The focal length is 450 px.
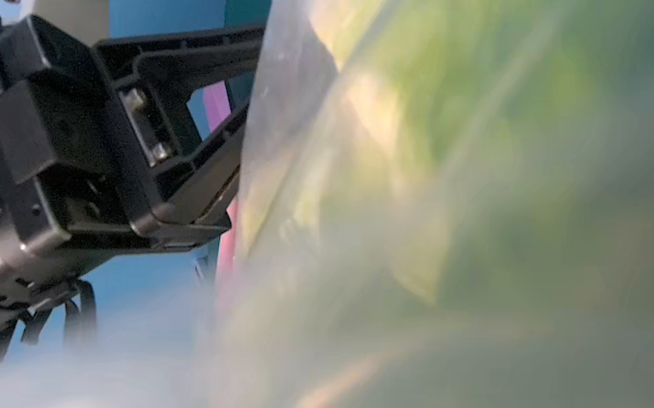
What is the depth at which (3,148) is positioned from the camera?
124mm

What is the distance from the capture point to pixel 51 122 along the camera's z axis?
123 millimetres

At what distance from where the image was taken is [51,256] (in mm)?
136

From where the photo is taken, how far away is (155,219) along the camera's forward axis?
0.144 meters

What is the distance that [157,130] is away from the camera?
0.475ft

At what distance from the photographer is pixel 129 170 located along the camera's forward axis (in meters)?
0.143

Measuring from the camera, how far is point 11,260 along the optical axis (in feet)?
0.484

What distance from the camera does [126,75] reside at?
0.145m
